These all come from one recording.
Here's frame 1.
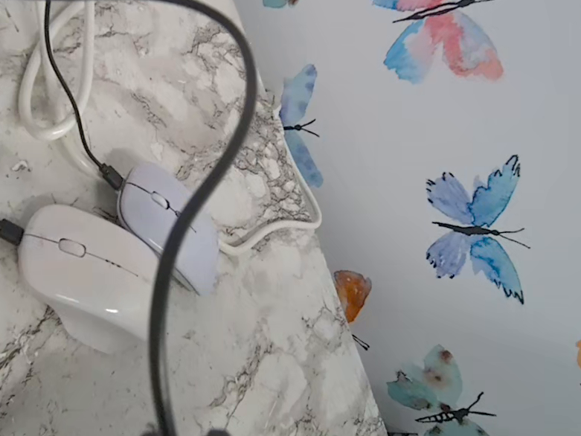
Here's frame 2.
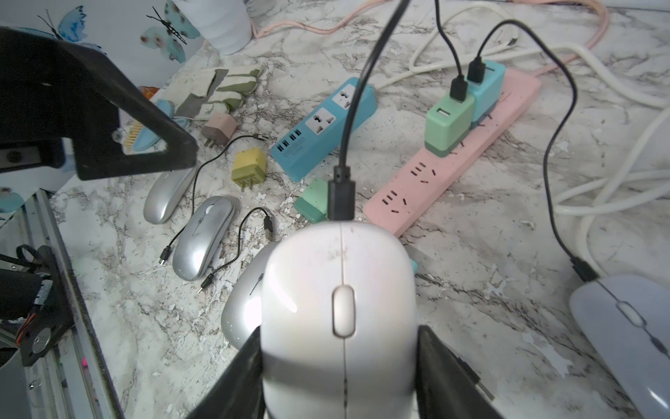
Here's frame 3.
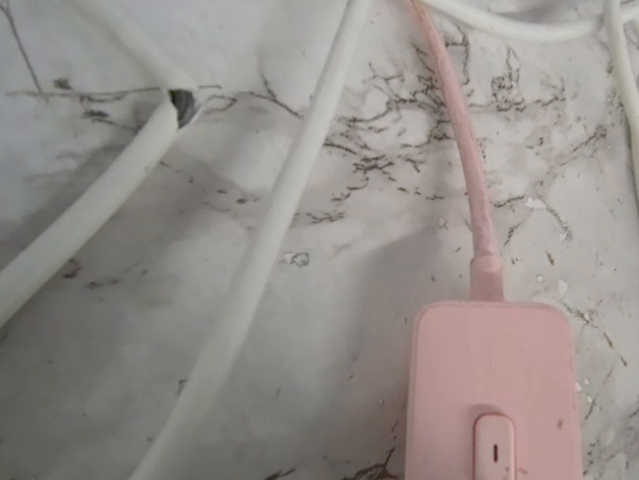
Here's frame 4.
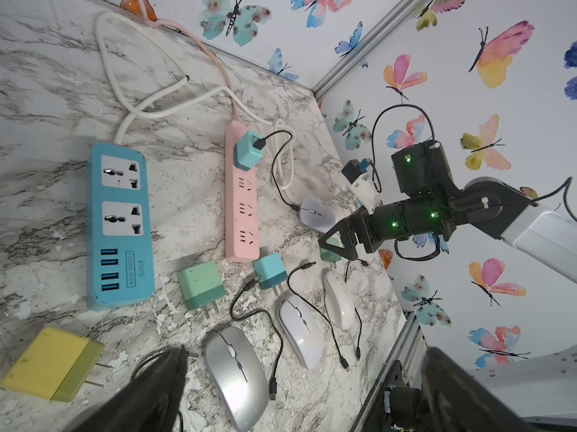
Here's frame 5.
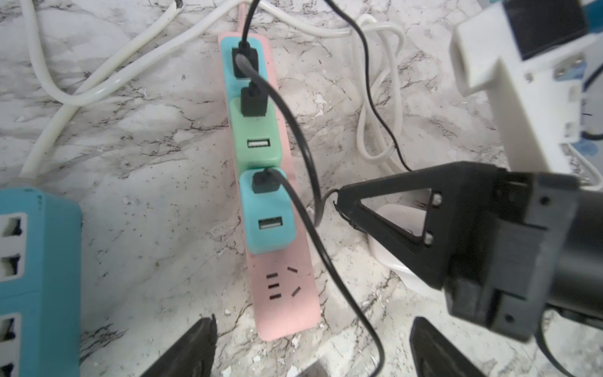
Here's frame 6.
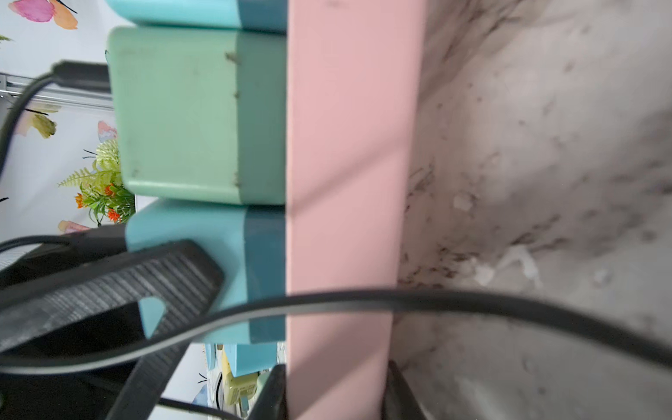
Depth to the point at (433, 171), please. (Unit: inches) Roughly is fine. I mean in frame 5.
5 inches.
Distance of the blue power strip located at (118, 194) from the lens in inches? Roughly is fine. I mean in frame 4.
10 inches.
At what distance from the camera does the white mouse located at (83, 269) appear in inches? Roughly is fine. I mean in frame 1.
11 inches.
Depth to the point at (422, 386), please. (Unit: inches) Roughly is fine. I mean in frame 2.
3 inches.
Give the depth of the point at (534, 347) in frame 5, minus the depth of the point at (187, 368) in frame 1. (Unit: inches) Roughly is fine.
-6 inches.
